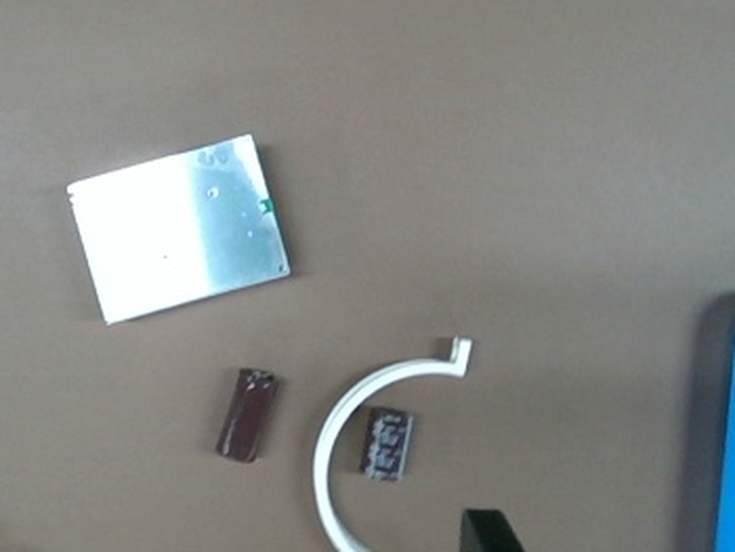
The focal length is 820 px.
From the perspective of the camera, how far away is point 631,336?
0.625m

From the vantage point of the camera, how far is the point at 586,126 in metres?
0.613

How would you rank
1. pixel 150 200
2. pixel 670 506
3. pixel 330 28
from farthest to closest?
1. pixel 670 506
2. pixel 330 28
3. pixel 150 200

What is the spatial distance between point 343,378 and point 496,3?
0.296 m

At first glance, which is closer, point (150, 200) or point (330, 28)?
point (150, 200)

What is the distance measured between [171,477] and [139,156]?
23.6cm

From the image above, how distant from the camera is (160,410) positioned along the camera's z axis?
0.585 metres

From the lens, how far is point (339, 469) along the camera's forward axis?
0.604m

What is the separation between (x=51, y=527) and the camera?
1.901 ft

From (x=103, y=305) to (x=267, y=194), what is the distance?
0.135m

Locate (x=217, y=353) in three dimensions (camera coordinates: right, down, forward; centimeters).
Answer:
(-11.0, 5.6, 58.8)

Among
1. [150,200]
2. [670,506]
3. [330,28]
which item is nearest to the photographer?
[150,200]

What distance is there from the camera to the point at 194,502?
0.592 meters

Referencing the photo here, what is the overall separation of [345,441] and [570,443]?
16.6 cm

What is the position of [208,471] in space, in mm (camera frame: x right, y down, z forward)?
(-117, 143, 592)

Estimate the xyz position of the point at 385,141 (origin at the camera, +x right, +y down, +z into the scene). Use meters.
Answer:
(0.012, -0.098, 0.595)

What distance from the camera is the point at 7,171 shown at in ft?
1.840

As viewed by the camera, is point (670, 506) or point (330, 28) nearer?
point (330, 28)

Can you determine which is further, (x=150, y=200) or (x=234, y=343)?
(x=234, y=343)

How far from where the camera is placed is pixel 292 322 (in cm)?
59.4

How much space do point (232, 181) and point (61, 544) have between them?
0.296 metres

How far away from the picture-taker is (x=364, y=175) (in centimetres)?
59.4

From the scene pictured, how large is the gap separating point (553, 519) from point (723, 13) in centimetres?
39.3
